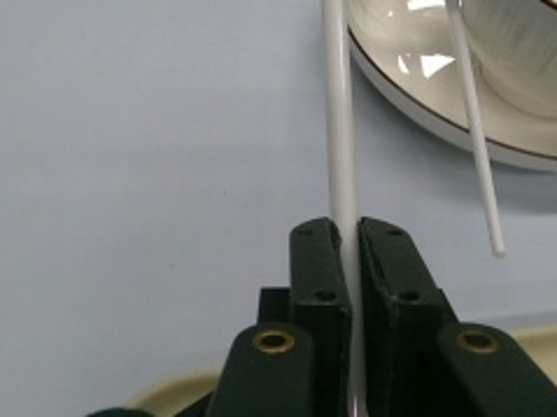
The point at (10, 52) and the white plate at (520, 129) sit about twenty-five centimetres from each other.
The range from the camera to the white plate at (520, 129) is twenty-five centimetres.
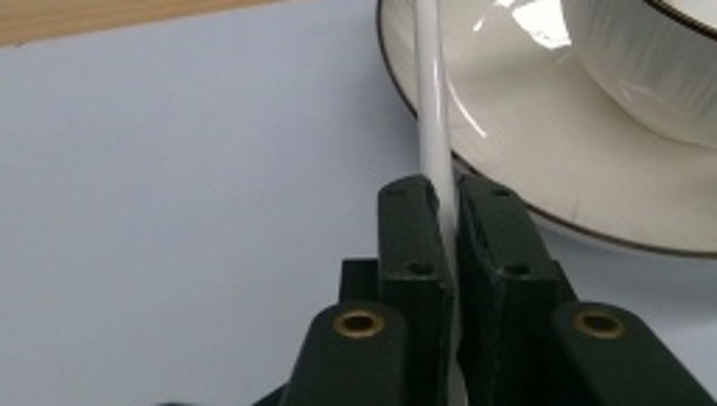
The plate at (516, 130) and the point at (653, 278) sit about six centimetres from each other.
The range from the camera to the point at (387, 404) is six centimetres.
